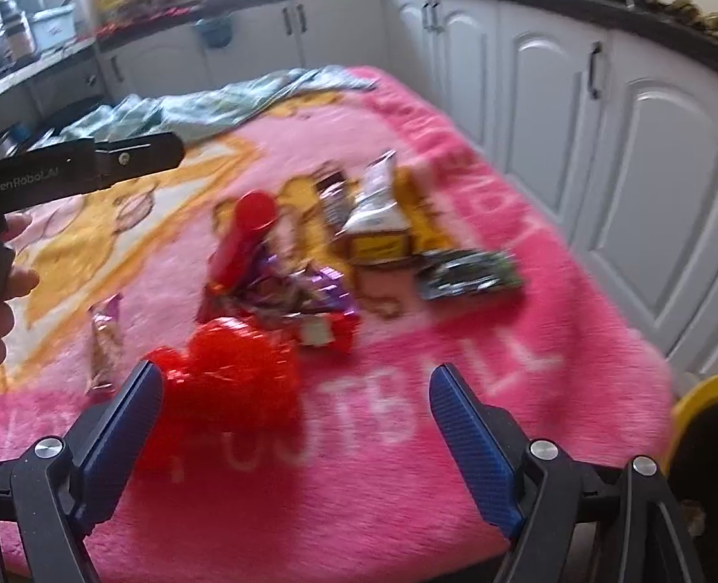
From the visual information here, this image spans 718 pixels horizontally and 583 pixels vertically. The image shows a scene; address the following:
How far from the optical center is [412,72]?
1488 mm

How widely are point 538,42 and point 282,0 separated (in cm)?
111.4

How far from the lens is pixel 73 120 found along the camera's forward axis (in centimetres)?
106.6

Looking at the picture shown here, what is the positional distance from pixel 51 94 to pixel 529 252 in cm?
189.7

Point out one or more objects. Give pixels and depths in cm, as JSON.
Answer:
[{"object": "pink blanket", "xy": [524, 357], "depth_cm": 22.6}, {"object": "dark green packet", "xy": [470, 275], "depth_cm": 27.1}, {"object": "red crumpled wrapper", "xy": [229, 390], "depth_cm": 17.8}]

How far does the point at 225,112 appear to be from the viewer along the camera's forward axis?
1.836ft

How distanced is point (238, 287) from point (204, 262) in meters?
0.08

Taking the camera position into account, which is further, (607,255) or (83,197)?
(607,255)

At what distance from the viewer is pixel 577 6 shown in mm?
571

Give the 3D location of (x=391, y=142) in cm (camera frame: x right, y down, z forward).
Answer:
(4.2, -17.7, 45.0)

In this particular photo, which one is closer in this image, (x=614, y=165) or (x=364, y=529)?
(x=364, y=529)

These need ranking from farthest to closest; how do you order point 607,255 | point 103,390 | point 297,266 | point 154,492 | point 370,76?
1. point 607,255
2. point 370,76
3. point 297,266
4. point 103,390
5. point 154,492

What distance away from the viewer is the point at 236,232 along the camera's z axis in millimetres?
242

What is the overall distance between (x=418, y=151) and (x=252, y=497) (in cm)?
37.7

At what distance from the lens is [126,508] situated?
173mm

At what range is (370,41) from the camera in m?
1.52

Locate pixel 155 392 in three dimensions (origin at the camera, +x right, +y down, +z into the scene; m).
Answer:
(-0.060, 0.032, 0.105)

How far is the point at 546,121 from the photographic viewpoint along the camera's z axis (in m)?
0.87
